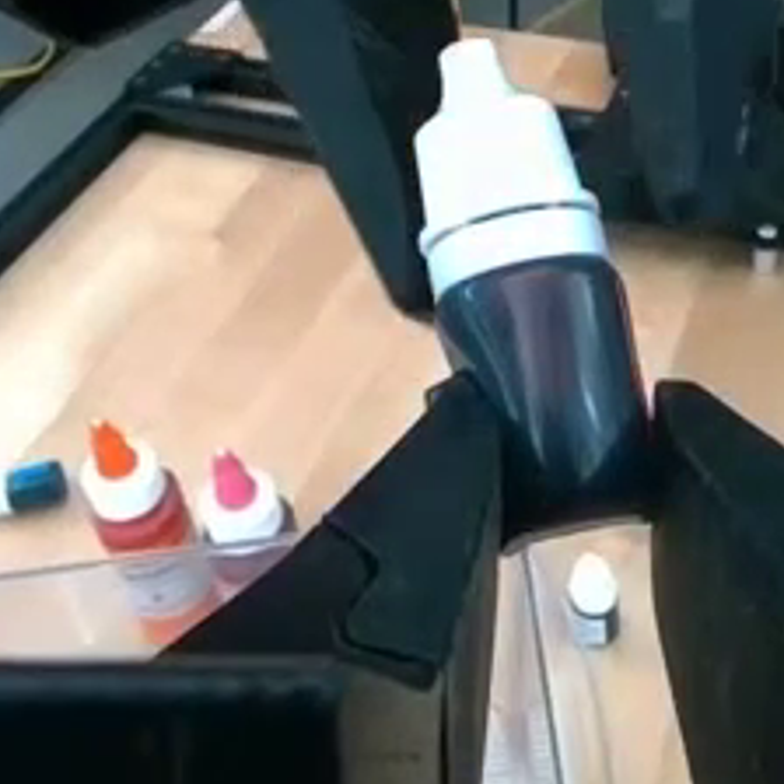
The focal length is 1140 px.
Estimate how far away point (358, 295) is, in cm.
62.3
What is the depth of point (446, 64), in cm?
12.6
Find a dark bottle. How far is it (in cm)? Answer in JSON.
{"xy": [537, 323], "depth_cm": 10.4}
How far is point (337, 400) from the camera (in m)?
0.568
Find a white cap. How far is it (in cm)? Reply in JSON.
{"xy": [512, 215], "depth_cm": 10.8}
